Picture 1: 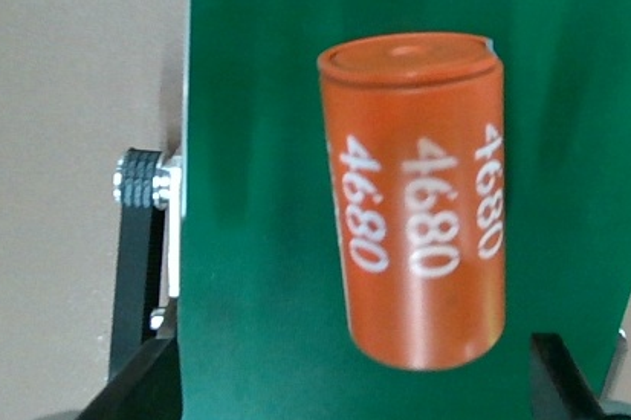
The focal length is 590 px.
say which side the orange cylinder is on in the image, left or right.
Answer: right
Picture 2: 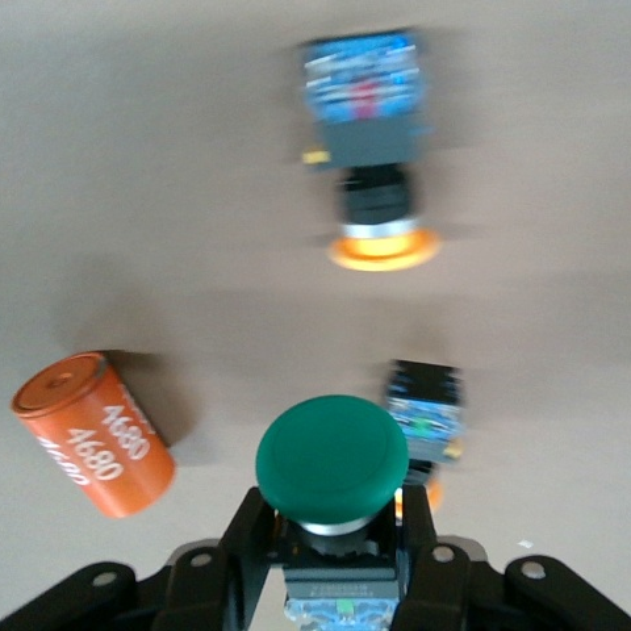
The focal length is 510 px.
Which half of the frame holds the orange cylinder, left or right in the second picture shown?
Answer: left
